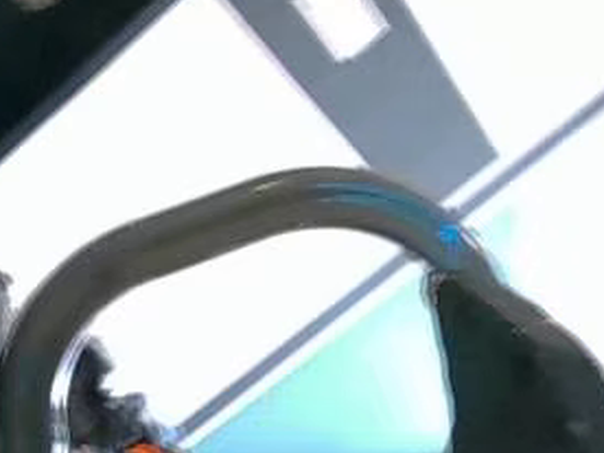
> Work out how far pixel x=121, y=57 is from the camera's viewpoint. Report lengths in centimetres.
114.6
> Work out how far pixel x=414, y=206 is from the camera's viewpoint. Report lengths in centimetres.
11.3
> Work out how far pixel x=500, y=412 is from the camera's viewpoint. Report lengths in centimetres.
9.5
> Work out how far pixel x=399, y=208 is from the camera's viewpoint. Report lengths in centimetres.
11.2
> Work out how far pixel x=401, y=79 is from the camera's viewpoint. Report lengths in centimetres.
131.9
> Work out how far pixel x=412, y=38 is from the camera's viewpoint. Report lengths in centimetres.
128.6
